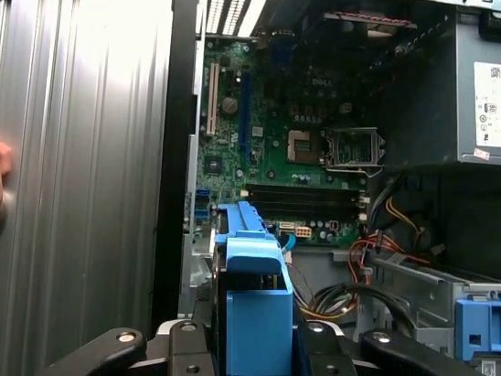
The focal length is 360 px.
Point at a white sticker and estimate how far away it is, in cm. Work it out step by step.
Position in the image: (495, 91)
Endpoints: (495, 64), (495, 146)
Size in the image = 146 - 64 = 82 px
True size ≈ 7.7 cm
Depth = focal length × true size / size in the image = 360 × 7.7 / 82 = 33.8 cm
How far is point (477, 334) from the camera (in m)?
0.293
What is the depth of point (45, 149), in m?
0.428
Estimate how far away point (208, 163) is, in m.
0.431
